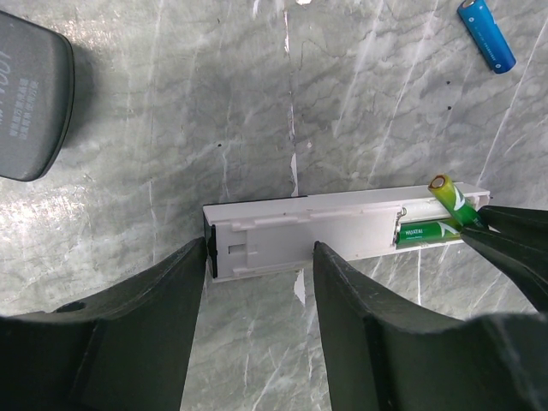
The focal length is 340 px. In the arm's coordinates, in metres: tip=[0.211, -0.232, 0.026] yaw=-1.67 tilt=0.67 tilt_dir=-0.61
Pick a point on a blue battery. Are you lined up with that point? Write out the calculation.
Blue battery: pixel (474, 12)
Going straight down, the gripper lands at: (259, 247)
Error right in the image ≈ 0.108 m
Error up in the image ≈ 0.103 m
Image right, in the arm's axes = (cos(yaw), sin(yaw)) = (cos(-1.67), sin(-1.67)) = (-0.099, -0.995)
Image up, in the arm's axes = (-sin(yaw), cos(yaw)) = (0.995, -0.099)
Move = error right · image right + error up · image up = 0.108 · (-0.099, -0.995) + 0.103 · (0.995, -0.099) = (0.092, -0.118) m
New position = tip + move = (0.211, -0.232) + (0.092, -0.118) = (0.303, -0.350) m
Distance to move = √(0.092² + (-0.118)²) = 0.150 m
Lined up (within 0.02 m)? 0.150 ≥ 0.02, so no
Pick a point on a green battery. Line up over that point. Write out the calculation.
Green battery: pixel (442, 187)
Going straight down, the gripper lands at: (259, 247)
Error right in the image ≈ 0.085 m
Error up in the image ≈ 0.025 m
Image right, in the arm's axes = (cos(yaw), sin(yaw)) = (cos(-1.67), sin(-1.67)) = (-0.099, -0.995)
Image up, in the arm's axes = (-sin(yaw), cos(yaw)) = (0.995, -0.099)
Move = error right · image right + error up · image up = 0.085 · (-0.099, -0.995) + 0.025 · (0.995, -0.099) = (0.016, -0.087) m
New position = tip + move = (0.211, -0.232) + (0.016, -0.087) = (0.227, -0.319) m
Distance to move = √(0.016² + (-0.087)²) = 0.088 m
Lined up to begin with (within 0.02 m)? 0.088 ≥ 0.02, so no
